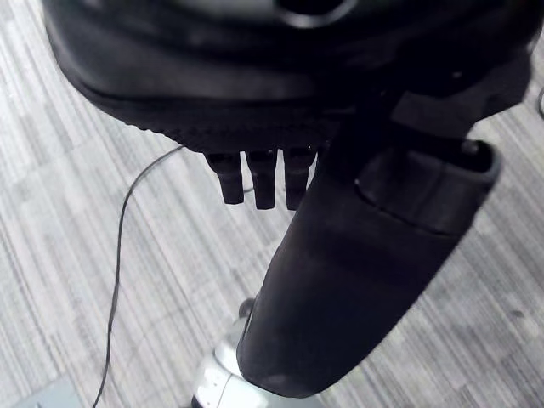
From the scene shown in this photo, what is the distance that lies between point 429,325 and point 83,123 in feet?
3.506

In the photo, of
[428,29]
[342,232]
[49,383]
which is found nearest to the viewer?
[428,29]

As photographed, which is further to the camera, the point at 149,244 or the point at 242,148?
the point at 149,244

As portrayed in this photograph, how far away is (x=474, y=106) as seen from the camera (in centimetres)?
4.8

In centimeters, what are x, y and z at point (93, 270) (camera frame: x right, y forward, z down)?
(-48.7, 66.2, 14.1)

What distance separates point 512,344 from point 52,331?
1149 millimetres

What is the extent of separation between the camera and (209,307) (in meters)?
0.642

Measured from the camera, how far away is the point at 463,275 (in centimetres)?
66.2

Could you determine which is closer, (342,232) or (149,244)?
(342,232)

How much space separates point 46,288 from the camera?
25.94 inches

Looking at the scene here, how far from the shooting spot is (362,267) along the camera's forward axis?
0.063m

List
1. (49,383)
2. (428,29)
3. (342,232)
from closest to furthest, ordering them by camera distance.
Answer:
(428,29) < (342,232) < (49,383)

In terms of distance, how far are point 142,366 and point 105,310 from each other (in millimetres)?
165

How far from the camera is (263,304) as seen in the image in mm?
87

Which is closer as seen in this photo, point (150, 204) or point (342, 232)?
point (342, 232)

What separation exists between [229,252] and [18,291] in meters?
0.558

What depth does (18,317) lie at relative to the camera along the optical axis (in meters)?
0.649

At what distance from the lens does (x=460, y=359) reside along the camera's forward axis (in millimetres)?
636

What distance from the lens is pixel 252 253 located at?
0.656 metres

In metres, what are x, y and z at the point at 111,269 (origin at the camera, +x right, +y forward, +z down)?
(-0.440, 0.661, 0.139)

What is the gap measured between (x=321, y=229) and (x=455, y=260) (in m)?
0.750

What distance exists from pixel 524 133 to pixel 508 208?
0.224 m

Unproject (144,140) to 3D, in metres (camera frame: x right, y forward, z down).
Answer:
(-0.382, 0.709, -0.205)
